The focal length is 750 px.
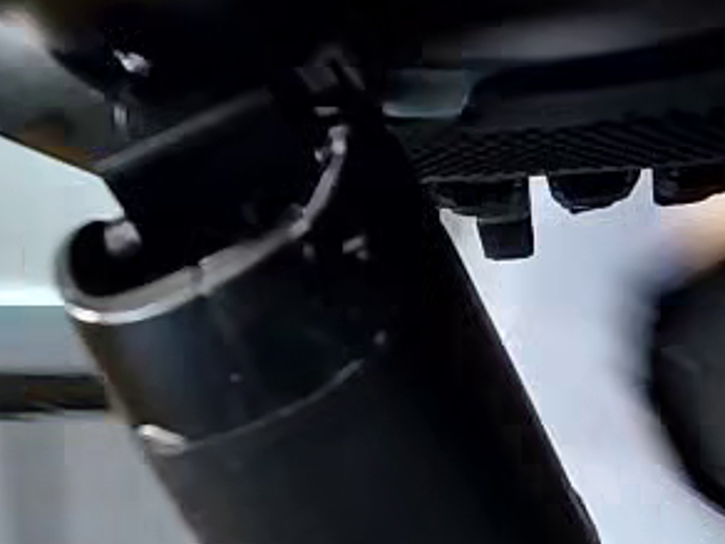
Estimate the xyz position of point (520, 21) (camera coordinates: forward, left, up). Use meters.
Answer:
(0.056, -0.012, 0.018)

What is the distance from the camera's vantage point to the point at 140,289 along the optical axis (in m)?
0.061

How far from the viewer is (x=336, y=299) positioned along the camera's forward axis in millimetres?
58

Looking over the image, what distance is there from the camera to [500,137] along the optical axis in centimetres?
7.6

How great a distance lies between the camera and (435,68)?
2.47 inches

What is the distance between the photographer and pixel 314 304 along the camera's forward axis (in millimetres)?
58

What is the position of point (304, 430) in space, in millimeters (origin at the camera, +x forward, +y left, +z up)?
(60, 5, -13)

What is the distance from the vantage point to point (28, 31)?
0.207 ft

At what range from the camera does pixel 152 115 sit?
0.205 ft

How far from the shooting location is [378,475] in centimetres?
6.0

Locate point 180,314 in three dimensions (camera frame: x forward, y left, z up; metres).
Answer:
(0.058, 0.013, -0.003)

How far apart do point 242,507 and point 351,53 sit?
3.7 cm

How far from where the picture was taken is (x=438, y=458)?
60mm
